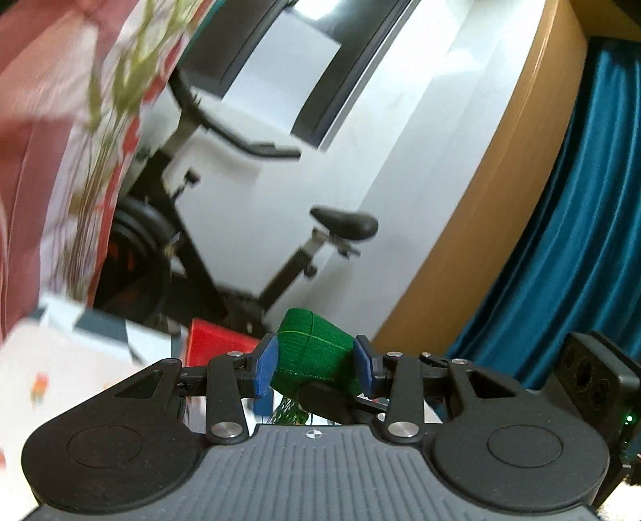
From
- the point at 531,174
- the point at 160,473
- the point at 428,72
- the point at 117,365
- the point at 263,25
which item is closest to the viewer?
the point at 160,473

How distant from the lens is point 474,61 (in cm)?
90.6

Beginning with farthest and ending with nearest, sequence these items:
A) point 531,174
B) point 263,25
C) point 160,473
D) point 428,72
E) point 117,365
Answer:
point 428,72 → point 263,25 → point 531,174 → point 117,365 → point 160,473

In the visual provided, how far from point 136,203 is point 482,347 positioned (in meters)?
1.279

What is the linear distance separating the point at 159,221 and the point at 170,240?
0.232 feet

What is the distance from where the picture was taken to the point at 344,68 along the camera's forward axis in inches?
45.92

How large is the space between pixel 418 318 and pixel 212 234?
2.842 ft

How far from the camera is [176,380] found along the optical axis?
83mm

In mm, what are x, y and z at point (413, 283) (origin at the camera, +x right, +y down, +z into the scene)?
(302, 32, 906)

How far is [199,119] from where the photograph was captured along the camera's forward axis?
614mm

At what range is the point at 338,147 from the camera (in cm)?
120.7

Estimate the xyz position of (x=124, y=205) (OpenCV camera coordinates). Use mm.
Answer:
(-596, -211, 776)

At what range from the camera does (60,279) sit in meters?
0.457

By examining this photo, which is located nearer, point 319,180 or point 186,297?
point 186,297

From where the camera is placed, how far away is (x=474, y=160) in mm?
820

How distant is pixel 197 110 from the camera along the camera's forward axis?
2.004 feet

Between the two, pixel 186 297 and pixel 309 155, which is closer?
pixel 186 297

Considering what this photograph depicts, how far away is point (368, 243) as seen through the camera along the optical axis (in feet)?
3.931

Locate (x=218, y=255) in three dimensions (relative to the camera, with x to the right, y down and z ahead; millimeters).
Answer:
(-423, -77, 1241)

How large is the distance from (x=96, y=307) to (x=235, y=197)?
702mm

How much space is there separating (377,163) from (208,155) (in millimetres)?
739

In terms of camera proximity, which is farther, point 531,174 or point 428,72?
point 428,72

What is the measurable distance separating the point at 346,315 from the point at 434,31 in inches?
57.72
